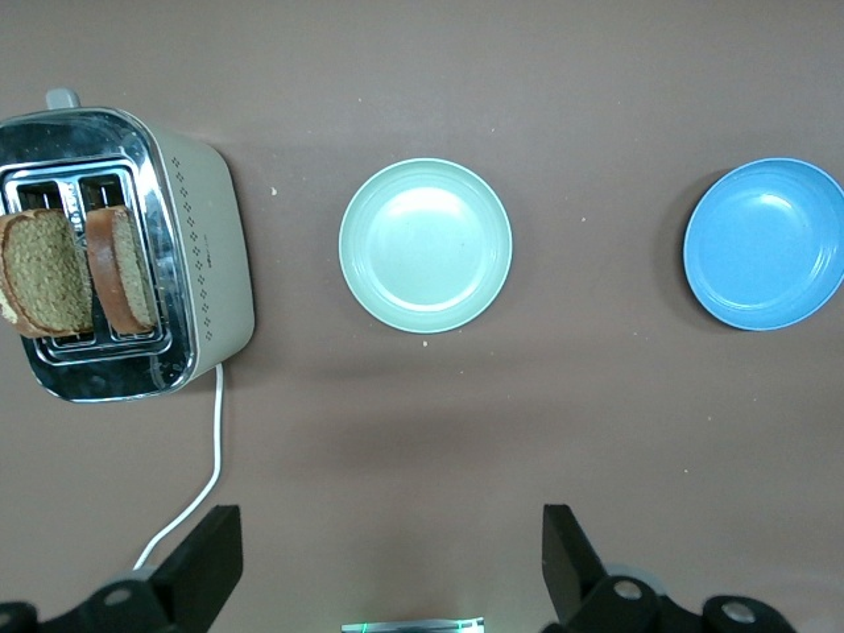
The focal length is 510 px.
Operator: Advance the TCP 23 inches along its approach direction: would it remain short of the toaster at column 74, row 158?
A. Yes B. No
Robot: B
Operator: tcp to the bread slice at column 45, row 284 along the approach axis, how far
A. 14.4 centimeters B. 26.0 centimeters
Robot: B
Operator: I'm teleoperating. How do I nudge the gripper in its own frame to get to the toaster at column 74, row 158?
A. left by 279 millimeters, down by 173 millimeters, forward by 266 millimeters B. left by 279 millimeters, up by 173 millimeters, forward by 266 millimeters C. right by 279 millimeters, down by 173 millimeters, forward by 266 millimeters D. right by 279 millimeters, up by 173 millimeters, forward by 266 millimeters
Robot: B
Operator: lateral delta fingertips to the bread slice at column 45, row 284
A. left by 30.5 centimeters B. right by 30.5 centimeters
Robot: A
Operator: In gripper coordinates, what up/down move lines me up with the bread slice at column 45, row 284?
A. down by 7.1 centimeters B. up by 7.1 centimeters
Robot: B
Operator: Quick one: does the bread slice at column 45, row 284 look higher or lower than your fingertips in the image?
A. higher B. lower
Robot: A
